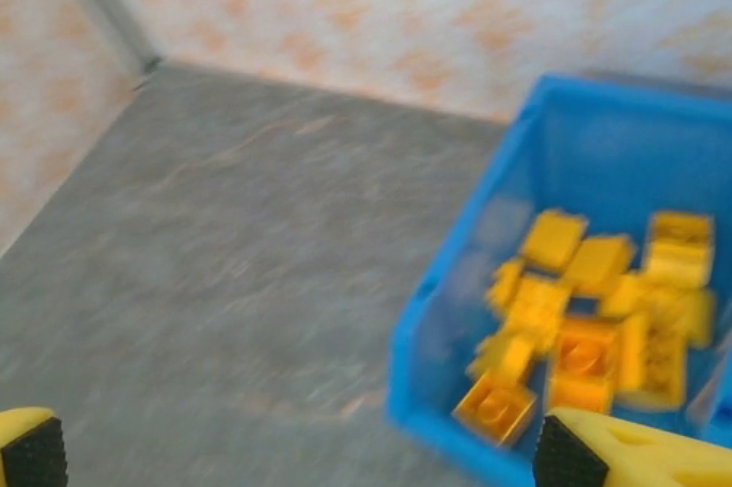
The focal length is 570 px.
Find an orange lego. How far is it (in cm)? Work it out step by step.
Pixel: (497, 408)
Edge pixels: (481, 434), (510, 384)
Size in pixels = sqrt((510 - 481)^2 + (434 - 384)^2) = 58 px
True size ≈ 3.5 cm
Distance = focal length * true size / size in pixels = 570 * 3.5 / 58 = 34.4 cm
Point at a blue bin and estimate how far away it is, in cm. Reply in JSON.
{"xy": [604, 152], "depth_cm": 38.1}
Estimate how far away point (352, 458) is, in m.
0.390
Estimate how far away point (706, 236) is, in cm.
35.7
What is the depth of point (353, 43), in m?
0.543
